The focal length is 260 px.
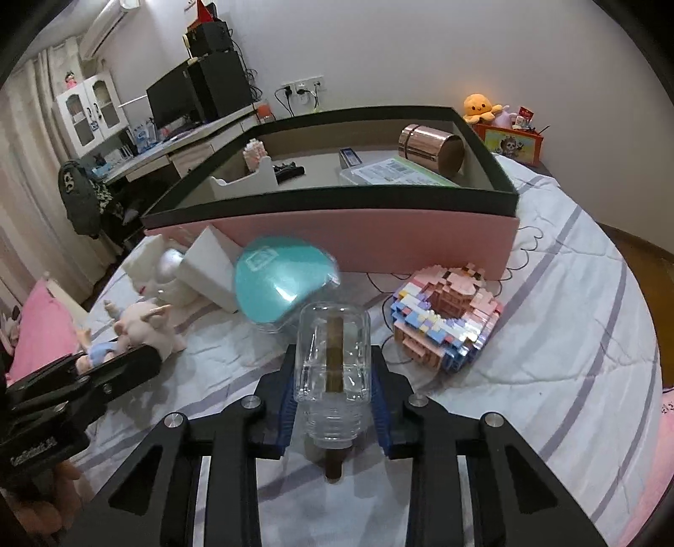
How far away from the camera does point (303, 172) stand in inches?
10.79

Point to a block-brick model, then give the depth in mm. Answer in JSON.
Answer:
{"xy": [446, 319], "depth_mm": 107}

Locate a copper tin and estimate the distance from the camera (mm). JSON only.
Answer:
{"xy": [429, 147], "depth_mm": 196}

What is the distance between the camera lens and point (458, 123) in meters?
0.210

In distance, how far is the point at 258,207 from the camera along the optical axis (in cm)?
14.4

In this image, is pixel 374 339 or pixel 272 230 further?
pixel 272 230

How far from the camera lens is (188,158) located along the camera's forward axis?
99.0 cm

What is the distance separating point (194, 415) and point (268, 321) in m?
0.073

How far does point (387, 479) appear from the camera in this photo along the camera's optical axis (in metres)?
0.084

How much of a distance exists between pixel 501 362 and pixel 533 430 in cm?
4.0

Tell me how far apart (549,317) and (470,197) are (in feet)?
0.277

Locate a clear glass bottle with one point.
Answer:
(332, 362)

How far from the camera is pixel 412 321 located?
0.110 metres

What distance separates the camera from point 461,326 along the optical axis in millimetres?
102

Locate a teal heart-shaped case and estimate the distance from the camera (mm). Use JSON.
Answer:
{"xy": [278, 282], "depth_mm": 127}

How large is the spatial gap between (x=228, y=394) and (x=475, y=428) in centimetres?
11.8

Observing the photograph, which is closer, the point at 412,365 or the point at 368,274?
the point at 412,365

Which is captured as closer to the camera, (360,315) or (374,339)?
(360,315)

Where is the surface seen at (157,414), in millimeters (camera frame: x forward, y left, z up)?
(118, 106, -76)

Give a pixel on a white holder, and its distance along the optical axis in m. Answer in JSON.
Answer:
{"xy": [244, 181], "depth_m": 0.178}

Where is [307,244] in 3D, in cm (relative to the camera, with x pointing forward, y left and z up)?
(14.1, 1.3, 2.5)

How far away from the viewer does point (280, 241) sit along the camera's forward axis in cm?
14.6
